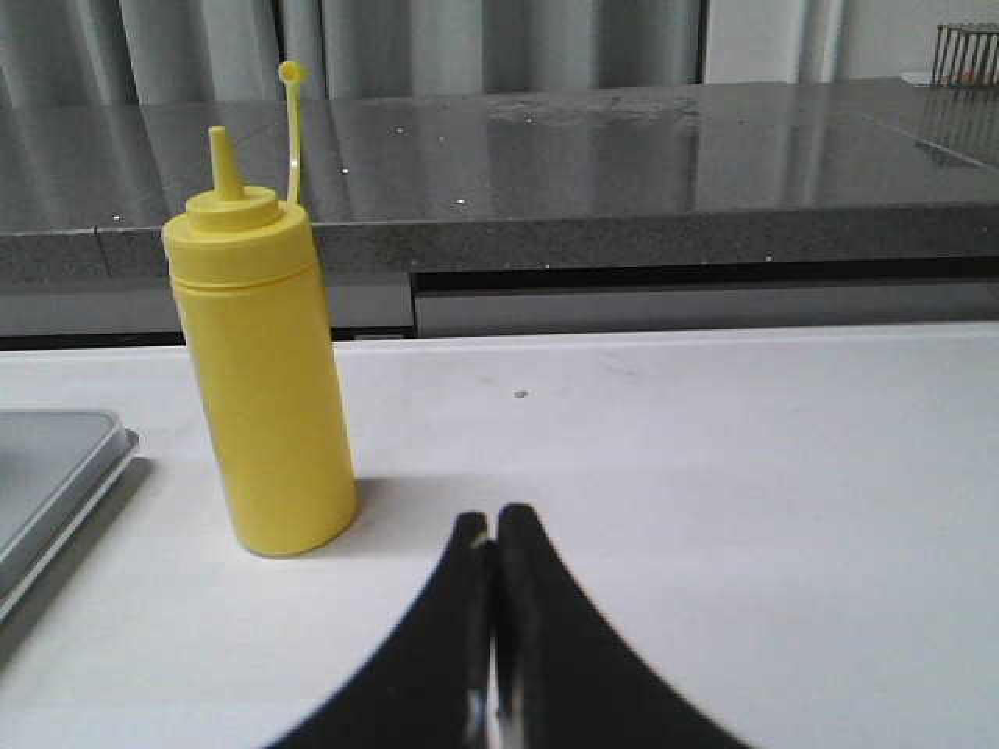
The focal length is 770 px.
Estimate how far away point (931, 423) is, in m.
0.46
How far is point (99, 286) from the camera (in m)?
0.59
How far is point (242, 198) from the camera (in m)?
0.33
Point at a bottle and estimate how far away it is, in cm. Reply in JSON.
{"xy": [241, 250], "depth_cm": 31.0}
